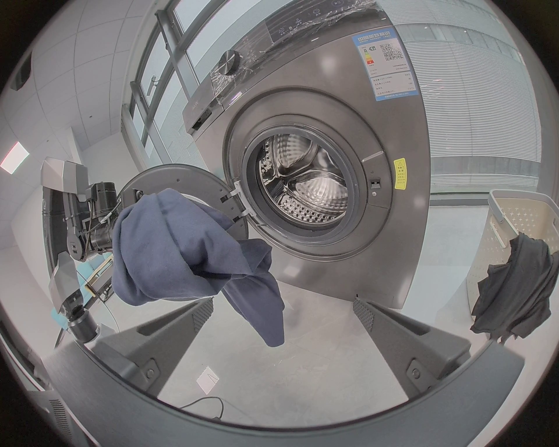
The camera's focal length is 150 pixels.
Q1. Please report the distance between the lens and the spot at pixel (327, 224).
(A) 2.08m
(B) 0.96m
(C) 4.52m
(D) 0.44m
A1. D

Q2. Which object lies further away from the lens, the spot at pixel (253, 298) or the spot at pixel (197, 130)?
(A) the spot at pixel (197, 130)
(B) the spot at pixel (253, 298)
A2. A

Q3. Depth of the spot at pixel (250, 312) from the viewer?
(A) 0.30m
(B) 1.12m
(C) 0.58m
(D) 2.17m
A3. A

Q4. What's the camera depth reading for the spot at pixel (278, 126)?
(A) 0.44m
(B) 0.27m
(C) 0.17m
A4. B

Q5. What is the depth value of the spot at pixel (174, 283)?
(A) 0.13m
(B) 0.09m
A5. A

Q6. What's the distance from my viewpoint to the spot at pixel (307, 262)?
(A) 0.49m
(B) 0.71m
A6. A

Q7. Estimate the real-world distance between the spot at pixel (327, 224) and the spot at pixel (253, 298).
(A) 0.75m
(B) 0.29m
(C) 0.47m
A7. B

